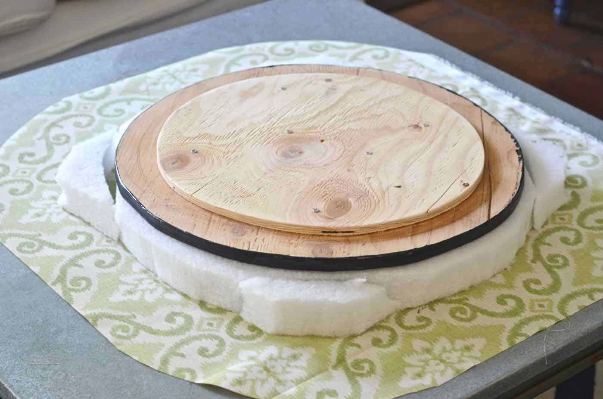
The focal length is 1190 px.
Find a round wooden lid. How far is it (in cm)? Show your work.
Position in the image: (317, 246)
Edges: (118, 185), (519, 197)
Span in pixels = sqrt((519 - 118)**2 + (197 - 185)**2) = 401 px
Real span ~ 36.3 cm
Distance = focal length * real span / span in pixels = 1190 * 36.3 / 401 = 107.7 cm
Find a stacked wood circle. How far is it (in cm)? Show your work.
Position in the image: (321, 167)
Edges: (116, 161), (523, 173)
Span in pixels = sqrt((523 - 116)**2 + (173 - 161)**2) = 407 px
Real span ~ 38.7 cm
Distance = focal length * real span / span in pixels = 1190 * 38.7 / 407 = 113.2 cm
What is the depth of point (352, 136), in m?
1.188
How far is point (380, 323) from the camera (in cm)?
106.4
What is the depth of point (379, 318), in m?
1.063
